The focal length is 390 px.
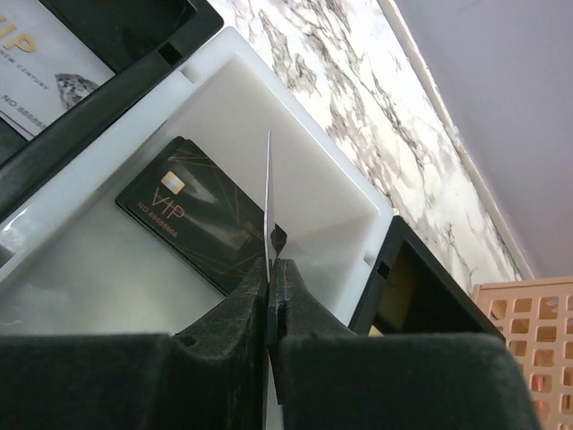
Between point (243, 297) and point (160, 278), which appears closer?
point (243, 297)

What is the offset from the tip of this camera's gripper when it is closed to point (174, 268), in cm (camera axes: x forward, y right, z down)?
(5.6, -5.4, 0.9)

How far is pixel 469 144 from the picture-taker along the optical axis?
0.440 m

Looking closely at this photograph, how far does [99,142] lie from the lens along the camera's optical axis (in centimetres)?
12.2

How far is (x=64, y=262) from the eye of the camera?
0.175 meters

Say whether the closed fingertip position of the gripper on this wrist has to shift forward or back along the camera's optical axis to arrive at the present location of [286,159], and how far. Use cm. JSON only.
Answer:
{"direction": "forward", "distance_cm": 4.4}

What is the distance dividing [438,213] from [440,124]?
10.7 centimetres

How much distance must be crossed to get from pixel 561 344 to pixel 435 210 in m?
0.147

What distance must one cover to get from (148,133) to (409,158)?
0.928 feet

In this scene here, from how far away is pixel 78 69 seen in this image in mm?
197

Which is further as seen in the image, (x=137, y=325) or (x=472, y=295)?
(x=472, y=295)

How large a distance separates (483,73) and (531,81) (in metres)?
0.046

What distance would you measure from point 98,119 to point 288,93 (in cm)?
8.4

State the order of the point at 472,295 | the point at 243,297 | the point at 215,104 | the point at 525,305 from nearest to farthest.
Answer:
the point at 243,297 < the point at 215,104 < the point at 525,305 < the point at 472,295

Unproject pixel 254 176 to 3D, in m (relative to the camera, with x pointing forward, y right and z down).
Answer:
(0.216, -0.018, -0.022)

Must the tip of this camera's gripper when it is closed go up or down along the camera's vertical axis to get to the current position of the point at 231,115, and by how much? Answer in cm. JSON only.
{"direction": "up", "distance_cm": 6.7}

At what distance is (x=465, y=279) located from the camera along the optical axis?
14.63 inches

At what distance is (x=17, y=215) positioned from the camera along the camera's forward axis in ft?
0.342

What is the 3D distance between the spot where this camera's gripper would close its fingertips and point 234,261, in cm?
7.7

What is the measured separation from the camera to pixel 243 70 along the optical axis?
16.6cm

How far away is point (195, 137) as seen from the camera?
0.217 metres

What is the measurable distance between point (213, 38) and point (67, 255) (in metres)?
0.115

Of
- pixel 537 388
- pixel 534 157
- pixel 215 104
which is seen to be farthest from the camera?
pixel 534 157

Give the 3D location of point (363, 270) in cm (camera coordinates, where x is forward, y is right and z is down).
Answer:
(17.9, 3.6, 2.6)

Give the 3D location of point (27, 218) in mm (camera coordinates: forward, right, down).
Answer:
(106, -71, 1)

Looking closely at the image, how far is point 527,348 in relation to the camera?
11.91 inches

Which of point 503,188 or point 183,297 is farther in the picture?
point 503,188
